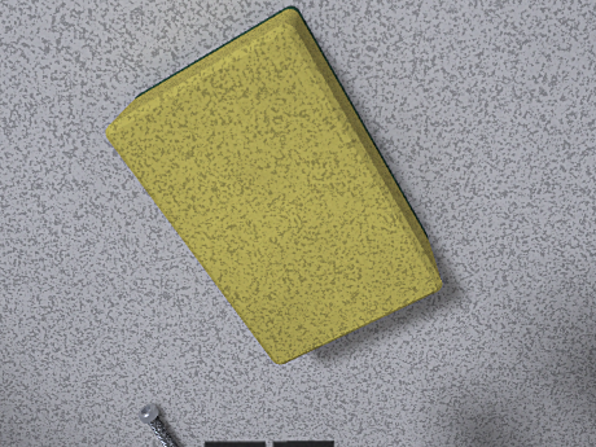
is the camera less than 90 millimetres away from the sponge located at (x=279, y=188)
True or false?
False
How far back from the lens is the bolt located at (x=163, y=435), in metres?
Looks like 0.278 metres.
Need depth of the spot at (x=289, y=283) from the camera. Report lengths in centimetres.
20.8 centimetres.
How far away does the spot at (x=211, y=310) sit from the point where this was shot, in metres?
Roughly 0.257 metres from the viewpoint.
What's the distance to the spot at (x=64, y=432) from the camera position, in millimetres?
Depth: 286 millimetres.
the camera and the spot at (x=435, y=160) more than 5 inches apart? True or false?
True
